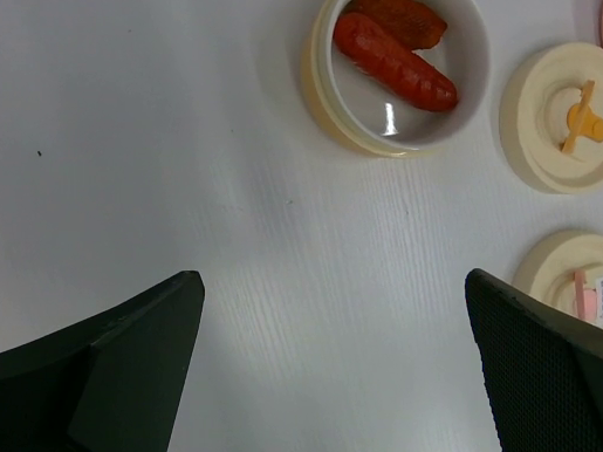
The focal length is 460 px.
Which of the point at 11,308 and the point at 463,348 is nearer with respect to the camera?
the point at 11,308

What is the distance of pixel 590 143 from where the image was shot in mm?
343

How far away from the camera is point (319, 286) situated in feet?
1.048

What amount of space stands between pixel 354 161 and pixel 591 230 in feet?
0.726

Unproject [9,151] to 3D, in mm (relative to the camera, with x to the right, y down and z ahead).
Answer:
(-166, -43, 268)

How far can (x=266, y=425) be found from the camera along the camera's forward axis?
32.0cm

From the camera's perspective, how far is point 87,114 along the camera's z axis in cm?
27.5

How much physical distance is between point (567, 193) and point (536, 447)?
302mm

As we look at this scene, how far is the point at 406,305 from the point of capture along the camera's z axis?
337 millimetres

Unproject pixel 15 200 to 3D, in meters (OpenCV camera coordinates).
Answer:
(-0.165, -0.015, 0.271)

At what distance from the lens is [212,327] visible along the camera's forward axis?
0.305 m

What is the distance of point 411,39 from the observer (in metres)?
0.286

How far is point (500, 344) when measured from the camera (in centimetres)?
11.5

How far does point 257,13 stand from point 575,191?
269mm

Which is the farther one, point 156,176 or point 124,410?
point 156,176

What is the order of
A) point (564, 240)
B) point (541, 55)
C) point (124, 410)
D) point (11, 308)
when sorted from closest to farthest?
point (124, 410) < point (11, 308) < point (541, 55) < point (564, 240)

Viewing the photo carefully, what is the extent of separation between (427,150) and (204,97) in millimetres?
142
